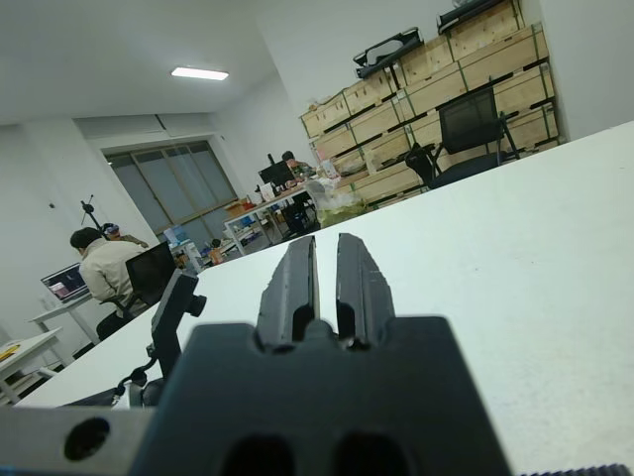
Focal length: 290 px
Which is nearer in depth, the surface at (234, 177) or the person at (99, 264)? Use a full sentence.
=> In the depth comparison of the surface at (234, 177) and the person at (99, 264), the closer one is the person at (99, 264).
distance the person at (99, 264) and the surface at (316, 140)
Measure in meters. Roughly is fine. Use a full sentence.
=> The segment joining the person at (99, 264) and the surface at (316, 140) has a length of 1.99 m.
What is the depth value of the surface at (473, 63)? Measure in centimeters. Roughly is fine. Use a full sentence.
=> Measured from the camera, the surface at (473, 63) is 205 cm away.
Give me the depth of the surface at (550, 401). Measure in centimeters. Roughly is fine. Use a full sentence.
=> The surface at (550, 401) sits 16 cm from the camera.
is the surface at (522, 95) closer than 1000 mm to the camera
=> no
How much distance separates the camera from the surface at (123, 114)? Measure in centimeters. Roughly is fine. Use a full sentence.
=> The camera is separated from the surface at (123, 114) by 357 cm.
